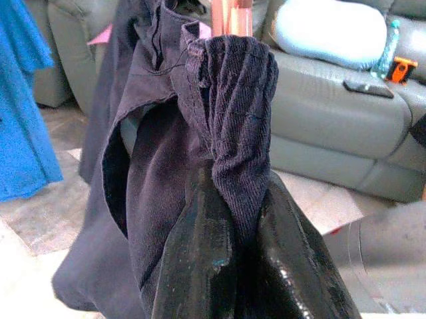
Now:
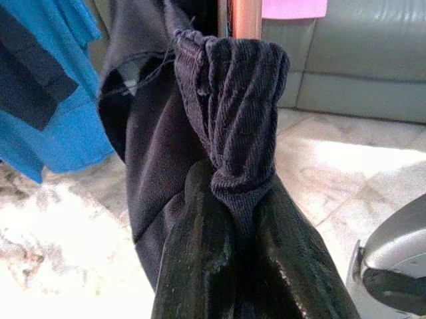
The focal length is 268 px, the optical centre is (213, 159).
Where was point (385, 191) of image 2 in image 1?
hidden
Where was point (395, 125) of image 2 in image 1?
[309, 181]
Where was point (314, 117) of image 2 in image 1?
hidden
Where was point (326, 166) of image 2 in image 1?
hidden
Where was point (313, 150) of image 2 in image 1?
hidden
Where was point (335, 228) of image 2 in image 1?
hidden
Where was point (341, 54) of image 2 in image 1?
hidden
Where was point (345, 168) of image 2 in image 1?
hidden
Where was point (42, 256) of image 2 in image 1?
out of view
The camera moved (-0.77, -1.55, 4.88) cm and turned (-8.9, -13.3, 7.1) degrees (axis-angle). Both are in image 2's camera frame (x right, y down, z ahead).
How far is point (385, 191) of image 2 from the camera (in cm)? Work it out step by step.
Same point in image 1: hidden, so can't triangulate
Depth ≈ 84.5 cm
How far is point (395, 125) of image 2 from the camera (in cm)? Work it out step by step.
Same point in image 1: (309, 181)
Lens distortion: small
With the camera's turn undone = (309, 181) rotated by (8.9, 13.3, -7.1) degrees = (387, 122)
Shift in x = 387 - 395 = -8 px, too small to triangulate
Depth ≈ 100.2 cm
